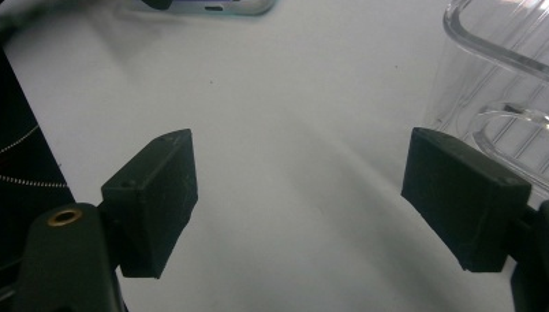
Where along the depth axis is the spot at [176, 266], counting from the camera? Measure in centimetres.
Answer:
15.0 cm
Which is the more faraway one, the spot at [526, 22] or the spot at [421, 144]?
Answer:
The spot at [526, 22]
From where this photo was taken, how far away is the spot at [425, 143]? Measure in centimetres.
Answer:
8.6 cm
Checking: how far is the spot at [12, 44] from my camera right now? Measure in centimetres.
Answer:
29.1 cm
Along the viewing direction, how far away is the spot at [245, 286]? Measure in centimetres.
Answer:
13.6 cm
